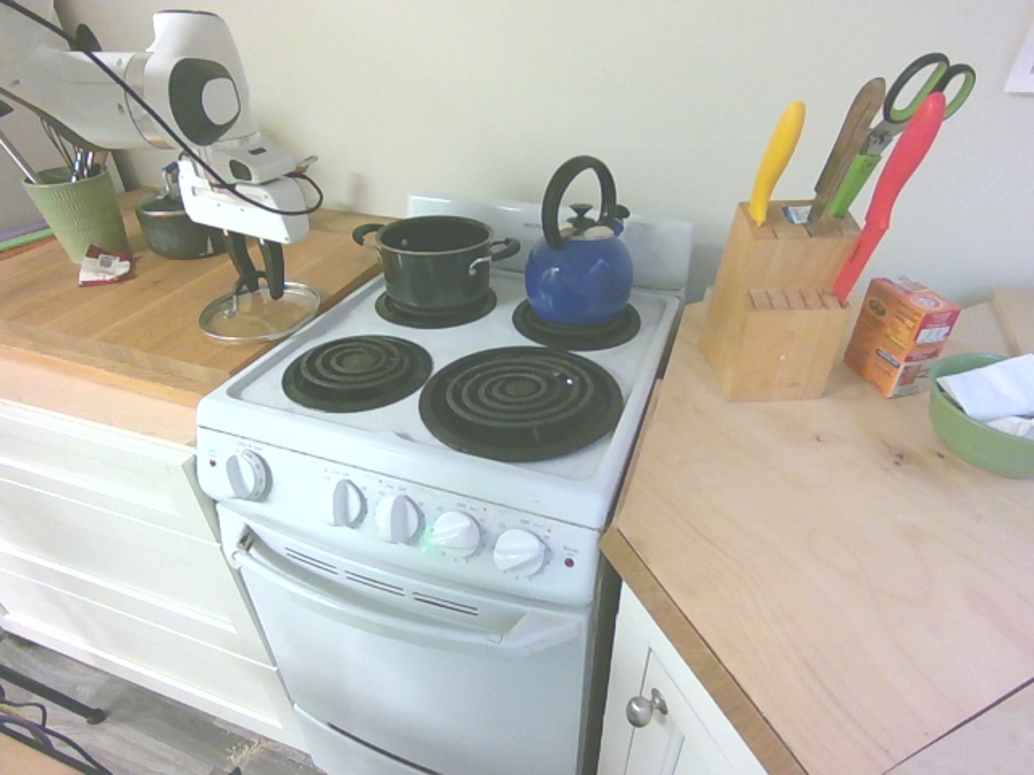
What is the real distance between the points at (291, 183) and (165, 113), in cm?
16.4
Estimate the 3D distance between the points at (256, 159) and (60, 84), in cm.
19.1
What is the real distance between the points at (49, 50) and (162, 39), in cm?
10.2
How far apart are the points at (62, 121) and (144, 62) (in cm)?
10.7
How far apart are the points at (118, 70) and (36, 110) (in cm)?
8.9
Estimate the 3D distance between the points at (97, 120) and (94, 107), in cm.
1.3
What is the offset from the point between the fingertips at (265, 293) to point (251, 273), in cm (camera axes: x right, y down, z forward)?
-2.0, -2.7, -0.3
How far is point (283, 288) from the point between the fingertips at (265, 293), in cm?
3.8
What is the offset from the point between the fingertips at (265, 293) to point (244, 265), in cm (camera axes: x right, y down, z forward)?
-2.3, -3.6, -1.6
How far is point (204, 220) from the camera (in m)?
0.848
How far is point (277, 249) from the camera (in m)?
0.834
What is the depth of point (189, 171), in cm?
81.2
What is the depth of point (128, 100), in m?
0.625
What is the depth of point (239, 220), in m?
0.810
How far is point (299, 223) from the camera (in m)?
0.786
